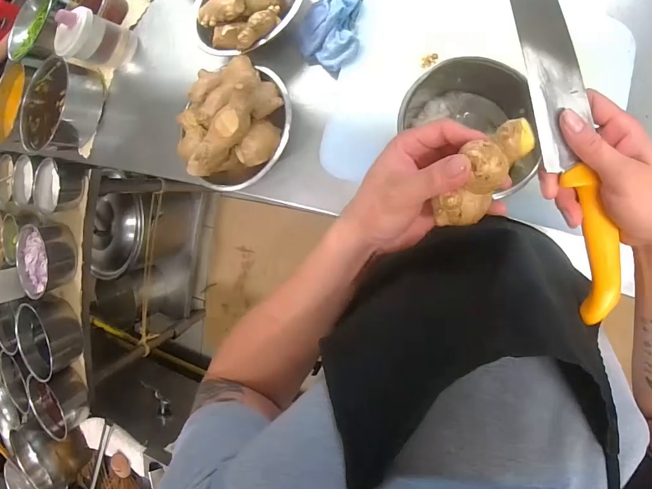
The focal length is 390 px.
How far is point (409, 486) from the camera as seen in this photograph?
6.32 inches

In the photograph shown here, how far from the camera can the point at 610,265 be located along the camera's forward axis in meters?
0.25

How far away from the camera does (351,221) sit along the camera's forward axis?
1.024ft

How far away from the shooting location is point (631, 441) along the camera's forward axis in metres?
0.17

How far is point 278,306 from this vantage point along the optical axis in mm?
349

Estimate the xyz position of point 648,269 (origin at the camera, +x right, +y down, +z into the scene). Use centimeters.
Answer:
(25.1, 1.4, 23.1)

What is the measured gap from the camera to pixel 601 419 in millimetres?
180

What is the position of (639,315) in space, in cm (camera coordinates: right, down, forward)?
(27.4, 5.9, 26.0)

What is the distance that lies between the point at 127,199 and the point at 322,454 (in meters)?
1.09

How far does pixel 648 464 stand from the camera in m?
0.16

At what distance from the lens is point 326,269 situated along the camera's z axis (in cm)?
33.4

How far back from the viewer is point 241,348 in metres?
0.36

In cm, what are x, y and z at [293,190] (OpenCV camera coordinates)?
(-4.7, -7.6, 54.7)
